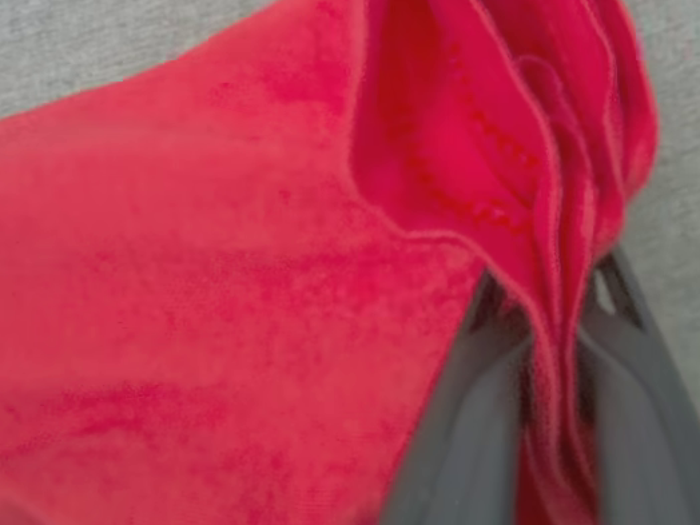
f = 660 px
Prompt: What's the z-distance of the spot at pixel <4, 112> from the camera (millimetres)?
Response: Approximately 181 millimetres

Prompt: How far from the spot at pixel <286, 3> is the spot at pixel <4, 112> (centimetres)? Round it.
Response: Approximately 7 centimetres

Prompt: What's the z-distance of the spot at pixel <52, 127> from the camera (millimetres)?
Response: Approximately 172 millimetres

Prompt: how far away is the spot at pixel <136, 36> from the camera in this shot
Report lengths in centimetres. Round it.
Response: Approximately 17 centimetres

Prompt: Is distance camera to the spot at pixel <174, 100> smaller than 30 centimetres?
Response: Yes

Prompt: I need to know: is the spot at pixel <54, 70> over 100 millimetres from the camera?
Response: Yes

